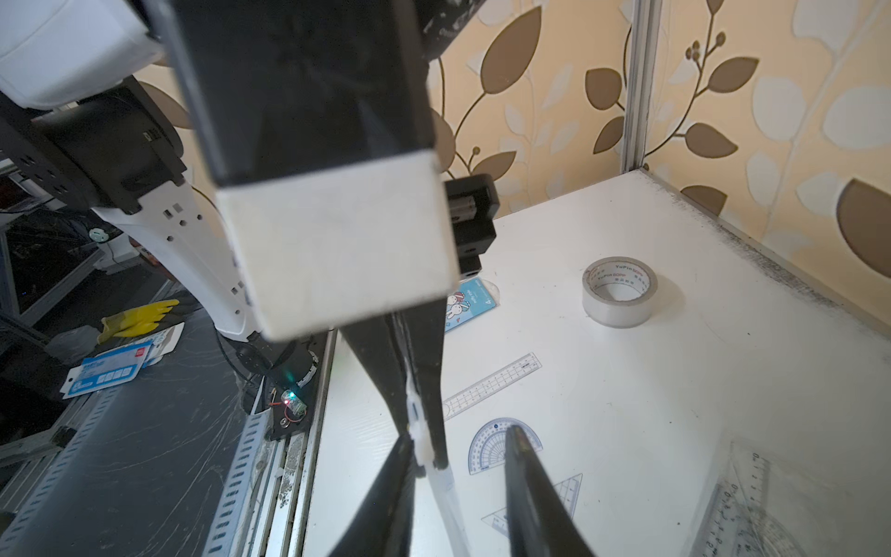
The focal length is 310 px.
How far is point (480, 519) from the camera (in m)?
0.330
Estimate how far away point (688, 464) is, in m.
0.313
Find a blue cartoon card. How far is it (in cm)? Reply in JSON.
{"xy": [471, 300], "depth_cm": 55.7}
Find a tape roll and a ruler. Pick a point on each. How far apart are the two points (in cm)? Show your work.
Tape roll: pixel (620, 285), depth ≈ 47.6 cm
Ruler: pixel (527, 364), depth ≈ 44.2 cm
Gap across the image ≈ 18.2 cm
Depth gap = 47.6 - 44.2 = 3.4 cm
Total distance = √(gap across the image² + depth gap²) = √(18.2² + 3.4²) = 18.5 cm
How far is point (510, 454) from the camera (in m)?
0.087
